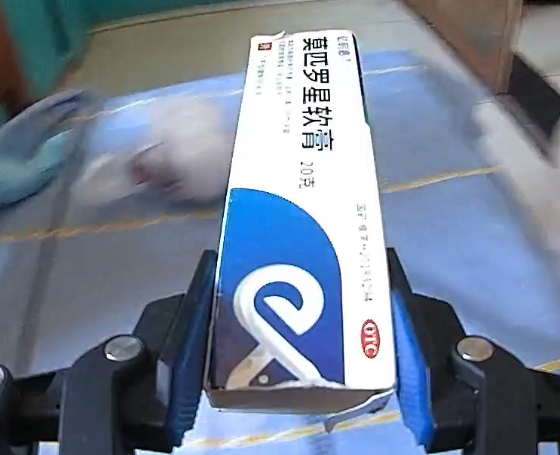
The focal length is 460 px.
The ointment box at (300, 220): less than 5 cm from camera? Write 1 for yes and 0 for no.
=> 0
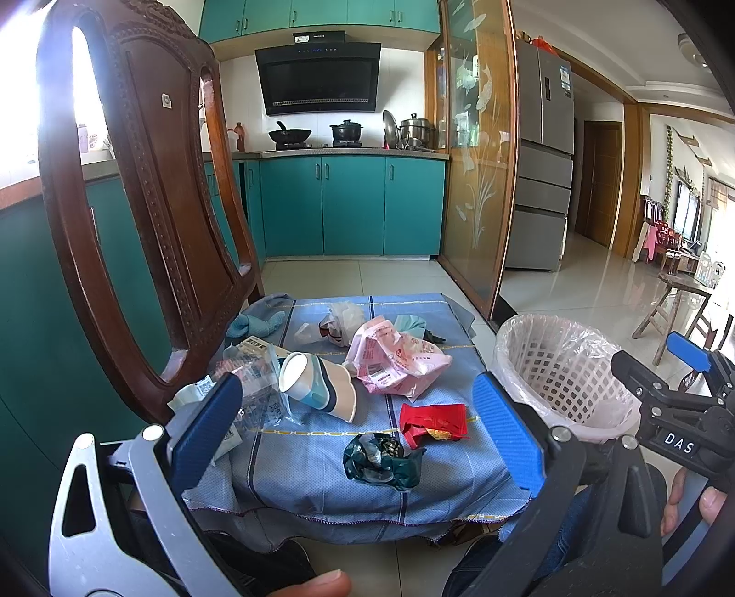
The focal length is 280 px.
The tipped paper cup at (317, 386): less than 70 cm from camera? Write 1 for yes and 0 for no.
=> 1
